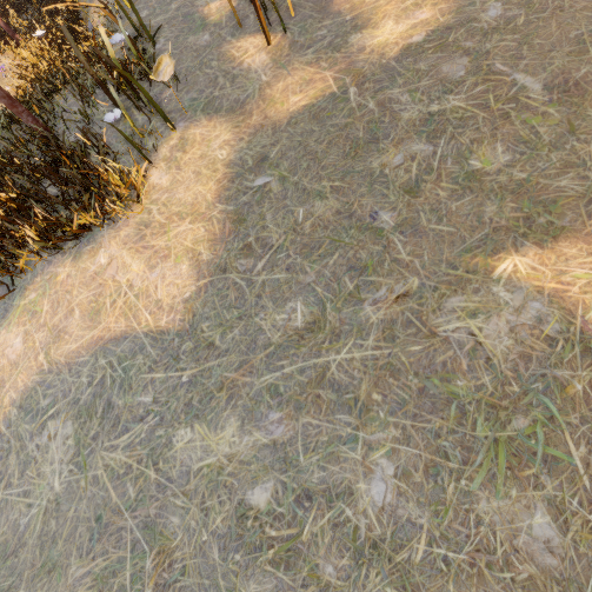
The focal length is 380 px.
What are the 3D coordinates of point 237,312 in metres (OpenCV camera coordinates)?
(-0.52, 0.15, 3.44)

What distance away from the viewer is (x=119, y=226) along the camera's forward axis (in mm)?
4532

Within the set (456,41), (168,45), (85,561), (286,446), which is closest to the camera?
(286,446)

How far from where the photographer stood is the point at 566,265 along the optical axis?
8.26 feet

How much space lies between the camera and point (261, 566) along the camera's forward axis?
2450 millimetres

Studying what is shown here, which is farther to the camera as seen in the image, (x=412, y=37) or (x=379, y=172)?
(x=412, y=37)

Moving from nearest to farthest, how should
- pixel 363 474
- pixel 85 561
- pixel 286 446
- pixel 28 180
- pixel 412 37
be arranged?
pixel 363 474 < pixel 286 446 < pixel 85 561 < pixel 412 37 < pixel 28 180

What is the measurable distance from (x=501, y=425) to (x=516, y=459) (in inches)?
7.9

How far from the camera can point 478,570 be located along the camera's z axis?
78.8 inches

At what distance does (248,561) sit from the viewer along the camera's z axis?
249 centimetres

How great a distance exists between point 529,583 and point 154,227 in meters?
4.34

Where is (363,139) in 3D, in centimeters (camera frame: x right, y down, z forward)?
(71, -163, 386)

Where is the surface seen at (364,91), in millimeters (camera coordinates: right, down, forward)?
(786, -2319, 4200)

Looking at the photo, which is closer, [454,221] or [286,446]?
[286,446]

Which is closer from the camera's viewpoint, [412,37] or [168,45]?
[412,37]

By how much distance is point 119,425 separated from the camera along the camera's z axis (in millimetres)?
3404

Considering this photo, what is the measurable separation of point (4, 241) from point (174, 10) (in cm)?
497

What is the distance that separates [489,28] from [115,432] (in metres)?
5.51

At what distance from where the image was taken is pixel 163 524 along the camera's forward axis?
2.85m

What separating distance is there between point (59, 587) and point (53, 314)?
2530mm

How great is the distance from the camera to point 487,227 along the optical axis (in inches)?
113

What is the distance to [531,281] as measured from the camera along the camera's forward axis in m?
2.56

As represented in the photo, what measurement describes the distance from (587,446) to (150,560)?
2978mm
